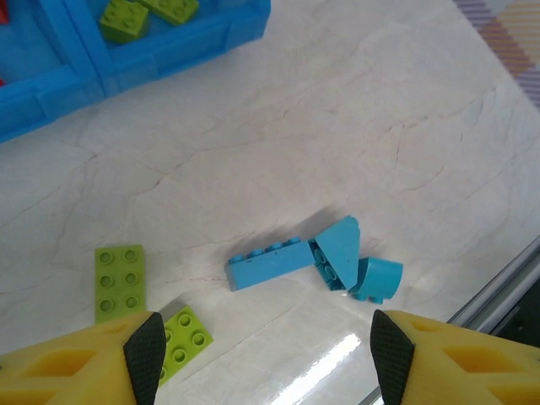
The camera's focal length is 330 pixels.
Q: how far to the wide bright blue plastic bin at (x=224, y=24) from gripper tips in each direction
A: Should be 33 millimeters to the left, 86 millimeters up and 234 millimeters forward.
